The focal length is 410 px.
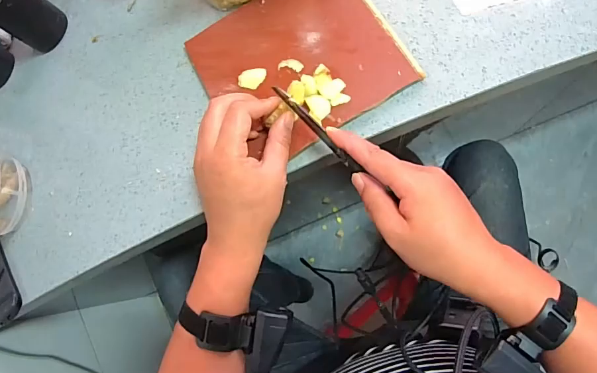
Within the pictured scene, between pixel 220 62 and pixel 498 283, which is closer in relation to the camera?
pixel 498 283

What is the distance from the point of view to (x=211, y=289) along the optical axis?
0.362 metres

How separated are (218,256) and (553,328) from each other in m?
0.298

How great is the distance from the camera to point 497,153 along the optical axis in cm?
60.9

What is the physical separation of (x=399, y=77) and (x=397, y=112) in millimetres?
36

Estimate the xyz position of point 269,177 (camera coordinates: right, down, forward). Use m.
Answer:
(-0.025, -0.008, 0.360)

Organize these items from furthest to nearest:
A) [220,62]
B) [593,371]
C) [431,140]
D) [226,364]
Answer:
1. [431,140]
2. [220,62]
3. [226,364]
4. [593,371]

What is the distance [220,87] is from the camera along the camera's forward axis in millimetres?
425

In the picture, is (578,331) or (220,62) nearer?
(578,331)

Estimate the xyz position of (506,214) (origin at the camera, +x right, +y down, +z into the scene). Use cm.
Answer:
(31.7, 3.8, 56.3)

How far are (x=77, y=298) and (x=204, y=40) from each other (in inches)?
29.57

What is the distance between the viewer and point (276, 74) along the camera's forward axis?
16.39 inches

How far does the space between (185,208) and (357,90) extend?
0.710 ft

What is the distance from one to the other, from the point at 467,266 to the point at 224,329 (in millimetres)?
223

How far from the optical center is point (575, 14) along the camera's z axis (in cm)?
38.7

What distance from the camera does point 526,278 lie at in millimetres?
286

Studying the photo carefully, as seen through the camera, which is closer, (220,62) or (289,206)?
(220,62)

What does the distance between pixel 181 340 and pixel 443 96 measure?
1.177 ft

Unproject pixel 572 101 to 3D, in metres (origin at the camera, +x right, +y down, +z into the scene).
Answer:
(0.899, -0.307, 1.114)

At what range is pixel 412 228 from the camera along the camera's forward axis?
0.306 meters

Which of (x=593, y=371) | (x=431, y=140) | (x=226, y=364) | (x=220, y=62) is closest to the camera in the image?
(x=593, y=371)

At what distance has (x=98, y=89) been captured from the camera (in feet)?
1.544

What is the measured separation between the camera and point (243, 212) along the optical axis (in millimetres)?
353
